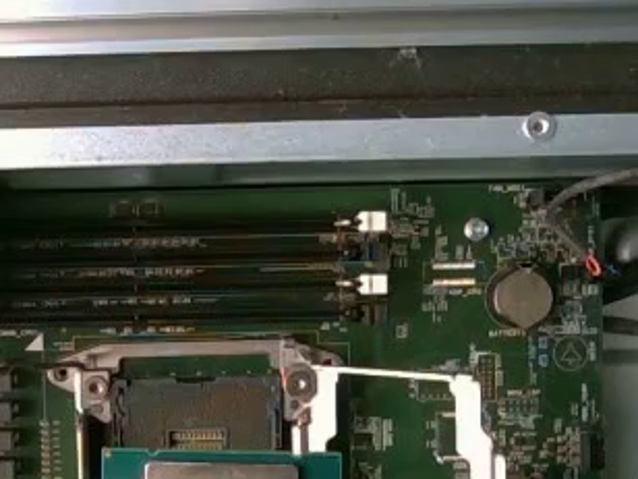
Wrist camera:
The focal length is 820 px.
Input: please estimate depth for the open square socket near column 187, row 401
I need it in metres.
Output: It's 0.28 metres away.
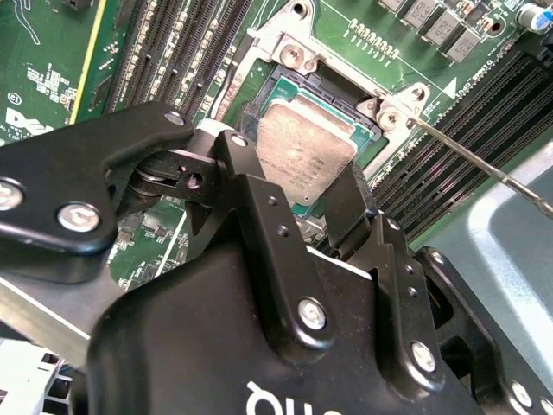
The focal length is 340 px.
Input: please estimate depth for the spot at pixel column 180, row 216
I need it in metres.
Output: It's 0.18 metres away.
